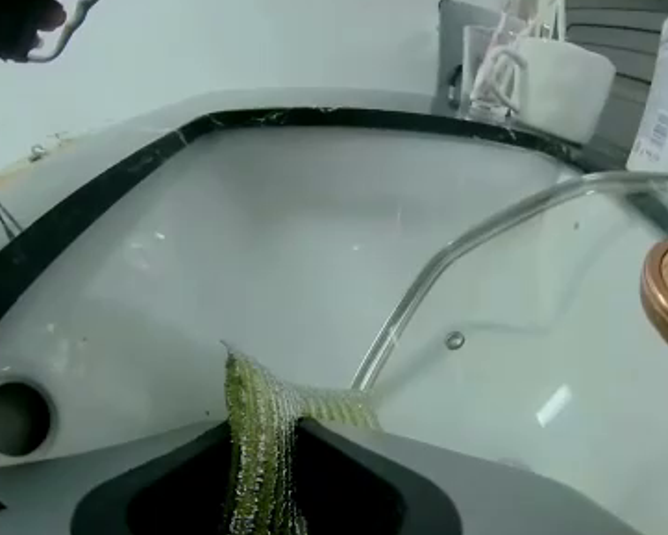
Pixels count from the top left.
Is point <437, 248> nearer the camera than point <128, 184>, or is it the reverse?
point <128, 184>
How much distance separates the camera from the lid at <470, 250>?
7.8 inches
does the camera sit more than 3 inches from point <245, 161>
yes
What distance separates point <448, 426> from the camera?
6.4 inches
